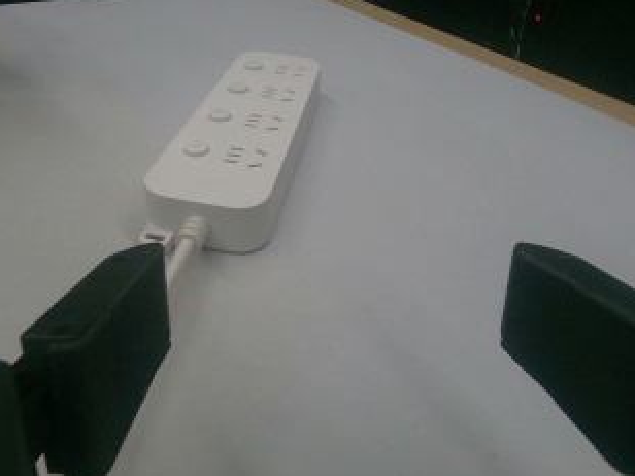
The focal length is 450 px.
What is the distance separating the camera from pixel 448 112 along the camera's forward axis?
392 mm

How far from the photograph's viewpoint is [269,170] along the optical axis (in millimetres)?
243

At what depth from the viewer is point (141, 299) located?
0.08 meters

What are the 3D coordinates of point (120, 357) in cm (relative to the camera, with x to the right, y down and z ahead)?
(-3.2, 2.0, 7.1)

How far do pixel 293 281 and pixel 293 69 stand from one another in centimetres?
19.5

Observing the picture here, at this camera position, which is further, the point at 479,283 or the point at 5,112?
the point at 5,112

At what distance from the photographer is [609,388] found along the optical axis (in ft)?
0.24

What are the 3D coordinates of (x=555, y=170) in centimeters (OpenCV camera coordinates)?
(17.5, -5.0, 34.2)

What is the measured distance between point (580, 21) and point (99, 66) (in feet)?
6.25

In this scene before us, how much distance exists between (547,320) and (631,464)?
0.03 m

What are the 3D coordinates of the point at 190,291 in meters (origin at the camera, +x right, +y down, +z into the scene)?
(-0.062, 0.026, 0.216)

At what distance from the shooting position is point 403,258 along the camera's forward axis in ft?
0.83

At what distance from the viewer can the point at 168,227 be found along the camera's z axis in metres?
0.23

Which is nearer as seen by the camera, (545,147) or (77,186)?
(77,186)

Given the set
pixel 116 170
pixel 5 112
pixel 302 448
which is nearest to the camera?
pixel 302 448

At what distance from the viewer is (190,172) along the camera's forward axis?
23.5 centimetres

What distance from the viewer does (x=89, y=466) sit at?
63 millimetres

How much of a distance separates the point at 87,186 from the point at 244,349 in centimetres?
15.3

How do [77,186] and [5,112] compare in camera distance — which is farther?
[5,112]

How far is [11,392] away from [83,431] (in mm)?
13

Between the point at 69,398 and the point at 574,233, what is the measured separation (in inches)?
11.78

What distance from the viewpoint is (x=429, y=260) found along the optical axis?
0.25 metres

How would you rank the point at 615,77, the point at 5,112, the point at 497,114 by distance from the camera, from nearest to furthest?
1. the point at 5,112
2. the point at 497,114
3. the point at 615,77
